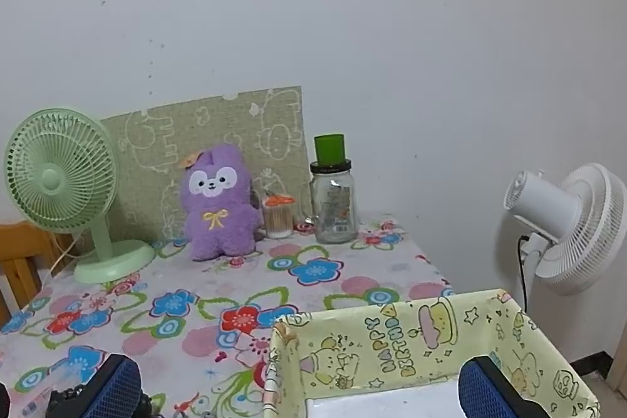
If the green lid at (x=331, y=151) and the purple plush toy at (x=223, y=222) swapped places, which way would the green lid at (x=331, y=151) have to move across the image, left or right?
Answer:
left
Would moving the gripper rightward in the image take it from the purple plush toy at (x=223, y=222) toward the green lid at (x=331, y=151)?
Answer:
yes
